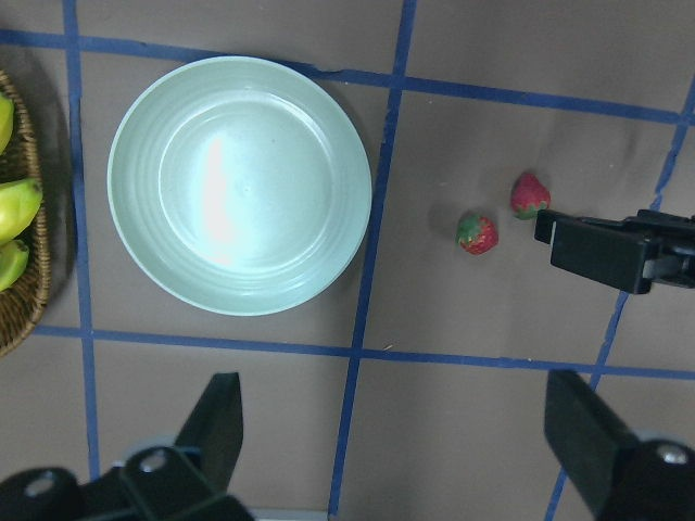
Should the end effector go left or right so it's aligned with the plate at (240,187)?
Answer: left
How far should you strafe to line up with the red strawberry at (529,194), in metres?
Answer: right: 0.120
Determine the axial distance between the fingertips and the plate at (240,187). [metres]
Answer: 0.254
Where along the depth axis is the red strawberry at (529,194), counting from the camera, in metres?
Answer: 0.402
Per the end effector's camera, does it need to go up or down to point at the red strawberry at (529,194)?
Answer: up
